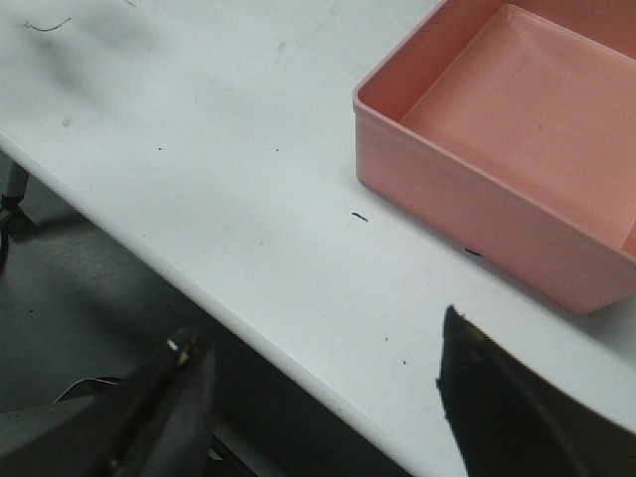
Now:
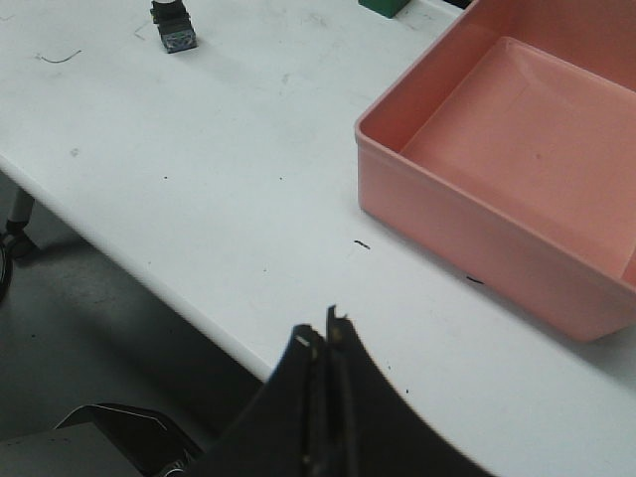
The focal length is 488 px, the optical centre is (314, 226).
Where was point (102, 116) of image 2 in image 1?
[94, 86]
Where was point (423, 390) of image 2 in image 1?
[421, 361]
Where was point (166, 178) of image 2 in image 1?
[160, 149]
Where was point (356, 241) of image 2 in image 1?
[353, 214]
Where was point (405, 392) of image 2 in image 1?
[402, 363]
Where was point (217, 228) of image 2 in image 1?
[213, 200]
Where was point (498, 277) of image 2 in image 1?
[497, 249]
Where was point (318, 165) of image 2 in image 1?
[315, 136]
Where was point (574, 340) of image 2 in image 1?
[573, 311]
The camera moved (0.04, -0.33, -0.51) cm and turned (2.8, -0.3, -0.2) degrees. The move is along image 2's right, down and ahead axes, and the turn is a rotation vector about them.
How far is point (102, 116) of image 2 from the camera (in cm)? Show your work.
In image 1: (94, 86)
Lens distortion: small
With the camera's turn undone = (94, 86) rotated by (-2.8, 0.3, 0.2) degrees = (100, 111)
Shift in y = 111 − 116 = -5 px, too small to triangulate
Depth by eye ≈ 49.5 cm
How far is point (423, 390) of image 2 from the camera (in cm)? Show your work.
In image 1: (421, 361)
Lens distortion: small
With the camera's turn undone = (421, 361) rotated by (-2.8, 0.3, 0.2) degrees = (425, 388)
Shift in x = 425 − 423 = 2 px, too small to triangulate
Depth by eye ≈ 36.2 cm
